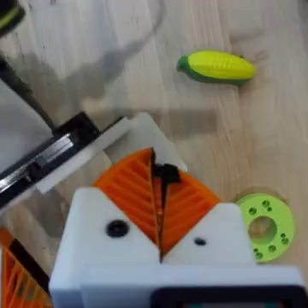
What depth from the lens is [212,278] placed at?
10.1 centimetres

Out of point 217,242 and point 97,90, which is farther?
point 97,90

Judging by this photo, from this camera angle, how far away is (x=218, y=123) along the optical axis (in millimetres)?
396

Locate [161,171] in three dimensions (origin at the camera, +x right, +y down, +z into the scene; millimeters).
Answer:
(4, 10, 181)

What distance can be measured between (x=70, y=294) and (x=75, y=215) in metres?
0.039

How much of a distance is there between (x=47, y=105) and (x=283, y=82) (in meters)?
0.295

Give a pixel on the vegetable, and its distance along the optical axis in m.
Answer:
[217,65], 0.356 m

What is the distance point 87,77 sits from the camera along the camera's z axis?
375 millimetres

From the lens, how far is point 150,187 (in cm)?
16.9

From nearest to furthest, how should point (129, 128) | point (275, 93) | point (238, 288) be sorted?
1. point (238, 288)
2. point (129, 128)
3. point (275, 93)

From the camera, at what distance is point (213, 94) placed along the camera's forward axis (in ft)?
1.280

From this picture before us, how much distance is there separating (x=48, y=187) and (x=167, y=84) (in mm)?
232

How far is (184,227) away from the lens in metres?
0.153

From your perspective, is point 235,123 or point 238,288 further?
point 235,123

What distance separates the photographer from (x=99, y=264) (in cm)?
11.9

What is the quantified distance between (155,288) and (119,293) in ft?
0.040

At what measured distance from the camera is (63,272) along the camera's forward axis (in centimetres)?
11.5

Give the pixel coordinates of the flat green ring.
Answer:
(266,224)

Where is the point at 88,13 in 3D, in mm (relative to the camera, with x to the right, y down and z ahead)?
(-77, -165, 366)
